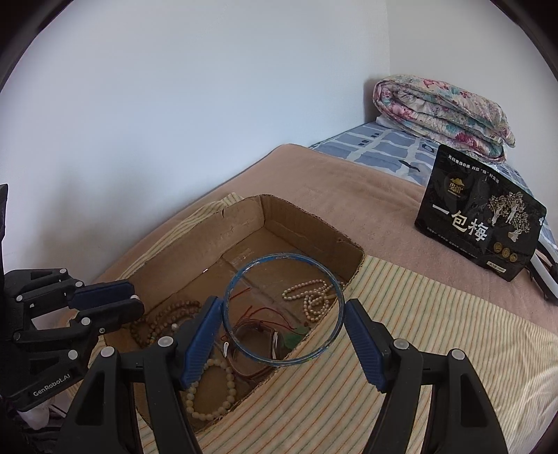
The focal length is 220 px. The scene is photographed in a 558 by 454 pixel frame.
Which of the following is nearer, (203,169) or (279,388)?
(279,388)

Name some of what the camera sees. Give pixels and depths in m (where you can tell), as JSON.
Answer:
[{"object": "open cardboard box", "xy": [240, 223], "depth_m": 0.292}, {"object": "pale bead bracelet", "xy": [209, 387]}, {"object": "black snack bag", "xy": [481, 231]}, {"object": "blue bangle", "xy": [283, 308]}, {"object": "pearl necklace", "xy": [310, 296]}]

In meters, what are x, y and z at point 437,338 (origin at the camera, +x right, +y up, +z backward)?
(0.183, -0.111, -0.182)

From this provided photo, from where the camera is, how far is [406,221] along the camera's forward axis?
33.2 centimetres

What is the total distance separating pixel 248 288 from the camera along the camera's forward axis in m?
0.252

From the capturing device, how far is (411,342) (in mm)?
188

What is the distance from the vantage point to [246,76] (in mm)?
367

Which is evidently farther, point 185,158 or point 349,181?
point 349,181

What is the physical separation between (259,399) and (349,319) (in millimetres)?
139

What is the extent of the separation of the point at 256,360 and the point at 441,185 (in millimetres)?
337

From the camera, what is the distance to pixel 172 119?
1.003 feet

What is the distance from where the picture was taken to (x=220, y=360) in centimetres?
18.6

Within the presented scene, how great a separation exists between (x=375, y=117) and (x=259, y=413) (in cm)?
135.4

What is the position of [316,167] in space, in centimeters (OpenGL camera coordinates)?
(8.4, 17.6, -47.5)

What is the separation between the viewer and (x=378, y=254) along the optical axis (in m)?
0.285

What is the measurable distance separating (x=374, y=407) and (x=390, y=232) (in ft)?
0.850

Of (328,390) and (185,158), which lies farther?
(185,158)

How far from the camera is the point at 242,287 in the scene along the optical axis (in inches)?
9.97
